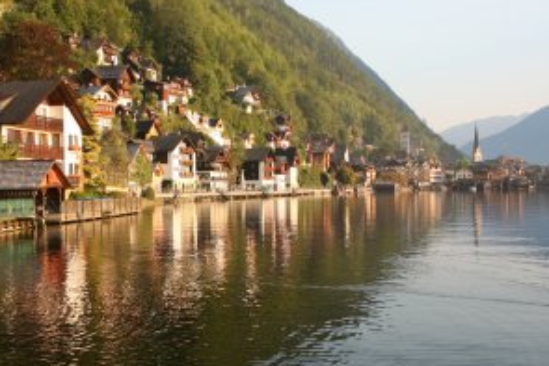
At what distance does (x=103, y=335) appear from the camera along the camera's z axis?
3063 centimetres

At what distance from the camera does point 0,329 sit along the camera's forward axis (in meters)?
31.3

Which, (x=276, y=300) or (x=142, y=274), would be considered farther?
(x=142, y=274)

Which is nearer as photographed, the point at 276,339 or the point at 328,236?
the point at 276,339

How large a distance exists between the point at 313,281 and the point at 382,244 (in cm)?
2684

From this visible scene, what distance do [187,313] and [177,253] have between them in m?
24.7

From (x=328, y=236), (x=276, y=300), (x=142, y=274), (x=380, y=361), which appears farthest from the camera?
(x=328, y=236)

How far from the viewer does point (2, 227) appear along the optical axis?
73421mm

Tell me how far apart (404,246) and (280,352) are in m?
44.6

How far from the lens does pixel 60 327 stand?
105 feet

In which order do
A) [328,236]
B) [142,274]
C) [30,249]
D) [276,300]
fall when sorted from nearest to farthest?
[276,300], [142,274], [30,249], [328,236]

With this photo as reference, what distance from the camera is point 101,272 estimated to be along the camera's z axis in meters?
48.3

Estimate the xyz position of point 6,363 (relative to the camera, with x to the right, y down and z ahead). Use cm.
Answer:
(-912, 615, 2593)

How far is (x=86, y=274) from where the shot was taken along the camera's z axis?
156 feet

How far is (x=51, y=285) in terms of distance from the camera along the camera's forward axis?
140 ft

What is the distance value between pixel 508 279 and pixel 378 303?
13.8 metres

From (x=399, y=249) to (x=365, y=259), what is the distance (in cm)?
885

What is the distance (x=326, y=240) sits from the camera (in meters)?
75.3

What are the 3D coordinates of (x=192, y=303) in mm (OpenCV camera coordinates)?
(-4021, 5944, 38075)

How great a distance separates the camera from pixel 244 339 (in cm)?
3060

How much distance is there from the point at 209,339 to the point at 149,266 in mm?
22000

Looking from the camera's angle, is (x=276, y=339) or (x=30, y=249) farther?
(x=30, y=249)

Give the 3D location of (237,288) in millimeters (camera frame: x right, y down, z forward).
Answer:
(-2069, 5875, 43077)
